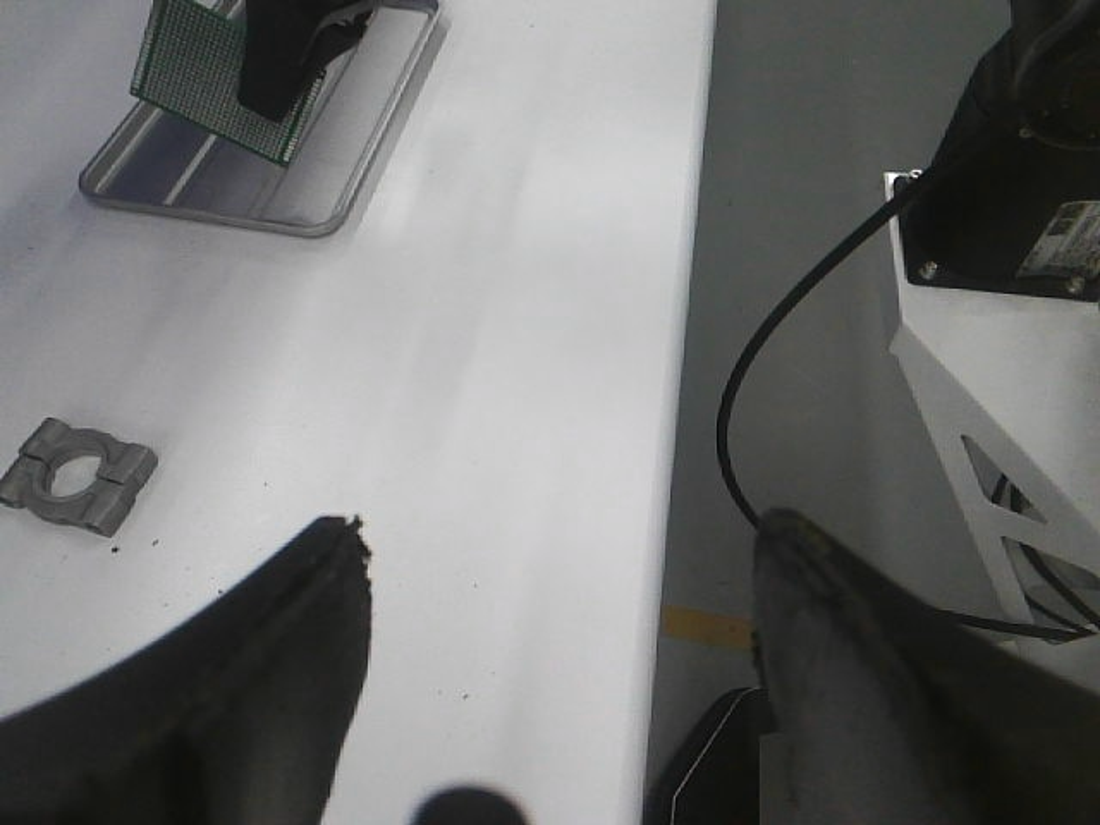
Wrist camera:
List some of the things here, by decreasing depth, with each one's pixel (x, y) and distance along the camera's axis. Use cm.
silver metal tray: [158, 162]; 47.4 cm
gray metal clamp: [124, 468]; 34.6 cm

